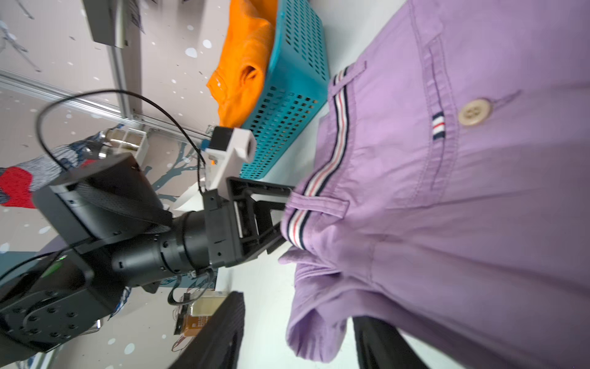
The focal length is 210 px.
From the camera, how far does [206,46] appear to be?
0.599 metres

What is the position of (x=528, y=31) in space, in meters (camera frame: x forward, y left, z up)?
(0.105, -0.119, 0.072)

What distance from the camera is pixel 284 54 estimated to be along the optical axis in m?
0.229

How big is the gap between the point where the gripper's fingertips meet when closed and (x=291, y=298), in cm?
19.1

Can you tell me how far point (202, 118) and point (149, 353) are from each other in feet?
2.426

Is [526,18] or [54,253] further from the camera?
[54,253]

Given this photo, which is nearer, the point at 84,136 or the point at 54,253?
the point at 54,253

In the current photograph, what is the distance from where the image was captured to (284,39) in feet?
0.762

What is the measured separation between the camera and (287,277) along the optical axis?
0.285 metres

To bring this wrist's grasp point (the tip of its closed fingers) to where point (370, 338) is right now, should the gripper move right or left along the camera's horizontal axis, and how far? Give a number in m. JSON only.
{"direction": "right", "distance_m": 0.026}

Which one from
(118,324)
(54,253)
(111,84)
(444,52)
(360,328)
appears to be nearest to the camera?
(360,328)

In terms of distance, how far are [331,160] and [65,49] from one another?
2.779 feet

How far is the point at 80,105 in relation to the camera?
0.712 metres

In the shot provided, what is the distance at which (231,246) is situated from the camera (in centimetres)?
16.5

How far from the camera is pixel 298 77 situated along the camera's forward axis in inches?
9.98

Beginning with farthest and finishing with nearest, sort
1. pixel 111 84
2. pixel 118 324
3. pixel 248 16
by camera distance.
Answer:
pixel 111 84 → pixel 118 324 → pixel 248 16

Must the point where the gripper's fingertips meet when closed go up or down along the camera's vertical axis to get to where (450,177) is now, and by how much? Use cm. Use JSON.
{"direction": "up", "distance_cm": 5.3}

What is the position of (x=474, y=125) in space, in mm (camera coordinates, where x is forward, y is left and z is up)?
(115, -100, 30)

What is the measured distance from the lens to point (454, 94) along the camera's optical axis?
0.425 feet

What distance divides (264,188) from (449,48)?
0.560ft

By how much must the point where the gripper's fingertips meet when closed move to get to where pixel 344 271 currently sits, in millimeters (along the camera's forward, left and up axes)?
(28, -29, 2)

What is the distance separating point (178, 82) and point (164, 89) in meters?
0.065

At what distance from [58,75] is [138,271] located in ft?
2.777

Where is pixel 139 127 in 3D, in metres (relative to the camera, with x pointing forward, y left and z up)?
(0.786, 0.593, 0.197)

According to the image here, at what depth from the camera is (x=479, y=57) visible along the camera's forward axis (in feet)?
0.398

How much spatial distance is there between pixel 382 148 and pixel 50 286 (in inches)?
11.36

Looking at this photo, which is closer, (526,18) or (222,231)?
(526,18)
